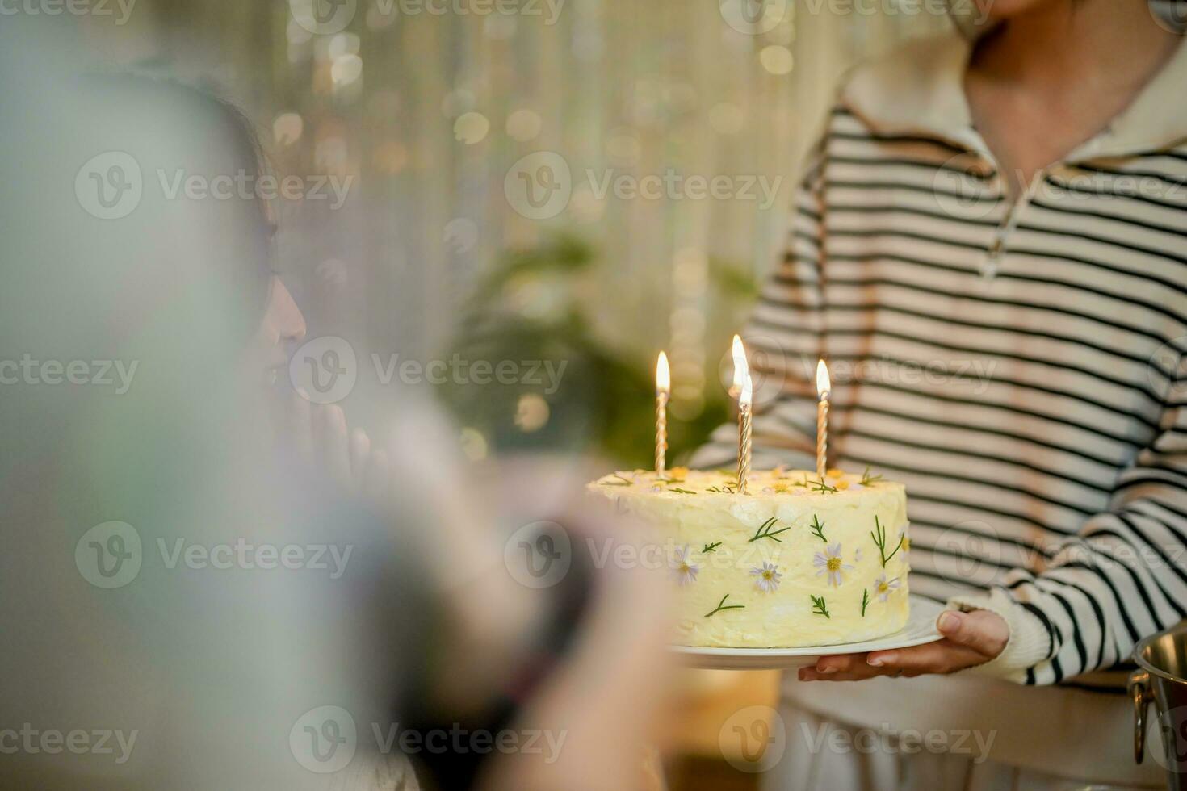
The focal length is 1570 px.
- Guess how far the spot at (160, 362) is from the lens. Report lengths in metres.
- about 0.703 metres
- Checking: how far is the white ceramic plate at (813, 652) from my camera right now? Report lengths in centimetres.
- about 99.7 centimetres
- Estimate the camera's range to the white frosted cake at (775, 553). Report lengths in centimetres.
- about 103.4 centimetres
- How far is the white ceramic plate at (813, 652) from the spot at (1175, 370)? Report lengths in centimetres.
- about 38.4 centimetres
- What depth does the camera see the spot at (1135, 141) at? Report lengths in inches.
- about 47.8 inches
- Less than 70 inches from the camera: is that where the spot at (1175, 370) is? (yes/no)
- yes
